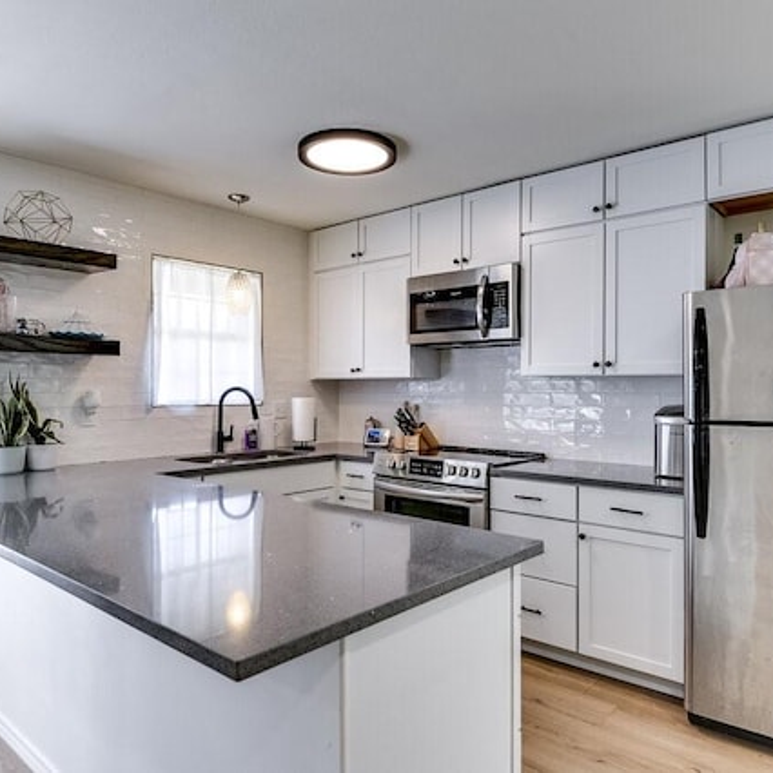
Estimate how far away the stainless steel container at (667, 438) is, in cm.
276.4
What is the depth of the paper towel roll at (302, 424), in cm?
418.0
